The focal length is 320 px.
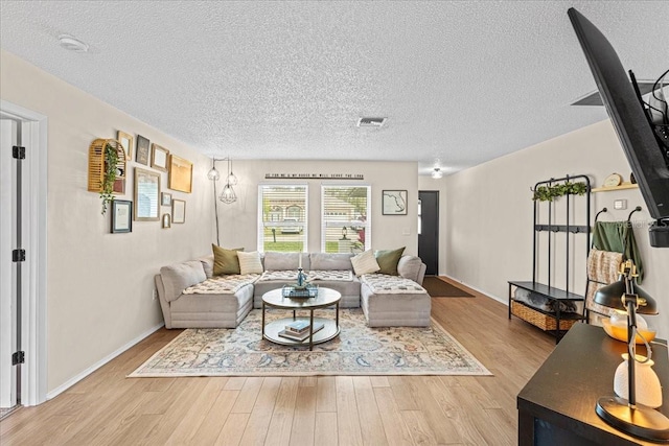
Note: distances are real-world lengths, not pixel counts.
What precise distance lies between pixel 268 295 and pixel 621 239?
3.73 m

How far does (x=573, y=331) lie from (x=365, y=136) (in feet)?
10.2

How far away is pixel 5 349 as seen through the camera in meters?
2.38

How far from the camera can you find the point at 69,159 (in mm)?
2682

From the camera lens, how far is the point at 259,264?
5.40 meters

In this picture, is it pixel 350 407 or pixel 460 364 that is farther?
pixel 460 364

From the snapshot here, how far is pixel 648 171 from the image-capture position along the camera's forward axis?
3.32ft

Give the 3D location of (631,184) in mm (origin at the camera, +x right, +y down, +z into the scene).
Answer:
(2845, -370, 3057)

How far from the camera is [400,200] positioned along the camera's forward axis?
6.04 m

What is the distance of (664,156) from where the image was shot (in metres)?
1.02

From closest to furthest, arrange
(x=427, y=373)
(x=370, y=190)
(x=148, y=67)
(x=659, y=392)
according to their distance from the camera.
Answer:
1. (x=659, y=392)
2. (x=148, y=67)
3. (x=427, y=373)
4. (x=370, y=190)

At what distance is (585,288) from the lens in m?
3.55

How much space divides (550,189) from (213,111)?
4196mm

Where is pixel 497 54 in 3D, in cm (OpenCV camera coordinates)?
(109, -112, 213)

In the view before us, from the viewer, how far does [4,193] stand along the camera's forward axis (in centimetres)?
235

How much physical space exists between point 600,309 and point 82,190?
4981 mm

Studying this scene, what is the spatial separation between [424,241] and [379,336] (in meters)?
4.60

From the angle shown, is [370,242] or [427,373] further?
[370,242]

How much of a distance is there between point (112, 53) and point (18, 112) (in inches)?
31.7

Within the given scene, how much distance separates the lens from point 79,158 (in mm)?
2791

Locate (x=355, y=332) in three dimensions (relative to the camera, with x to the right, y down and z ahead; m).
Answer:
(0.26, 1.33, 3.88)

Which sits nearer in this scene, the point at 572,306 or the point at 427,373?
the point at 427,373

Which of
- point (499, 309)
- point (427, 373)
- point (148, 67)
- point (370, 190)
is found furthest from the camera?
point (370, 190)
